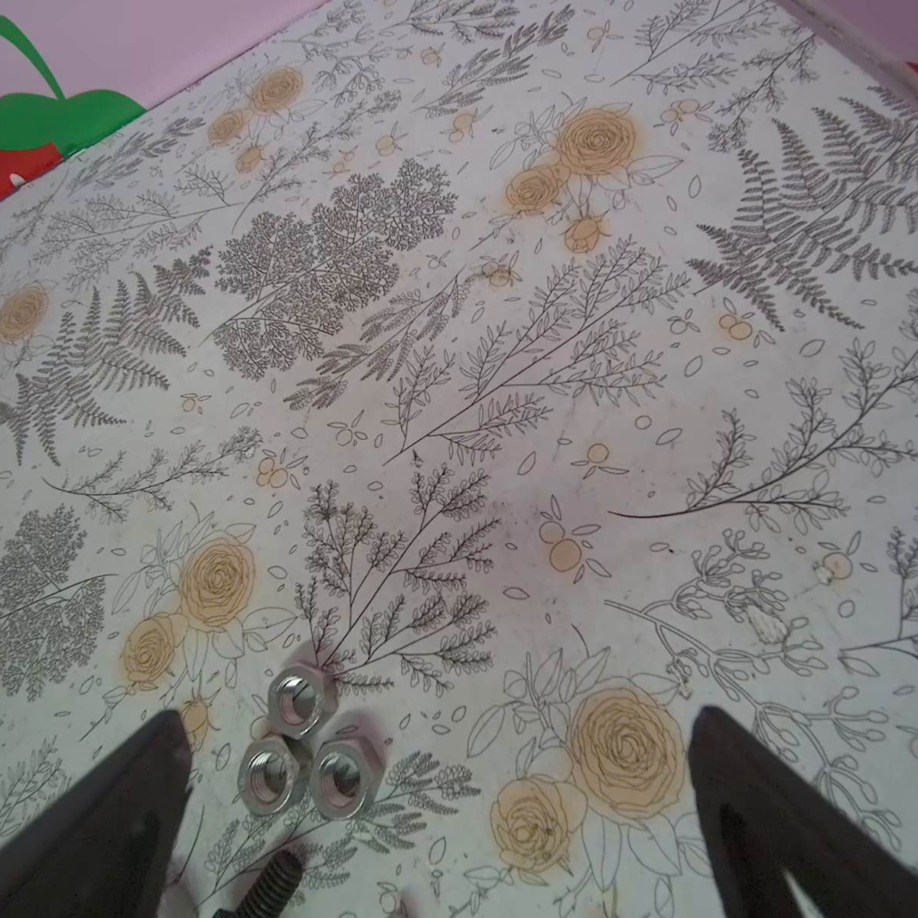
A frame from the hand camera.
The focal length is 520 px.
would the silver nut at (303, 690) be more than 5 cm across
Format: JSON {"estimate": false}
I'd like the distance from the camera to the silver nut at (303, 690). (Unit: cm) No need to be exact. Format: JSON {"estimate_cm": 21}
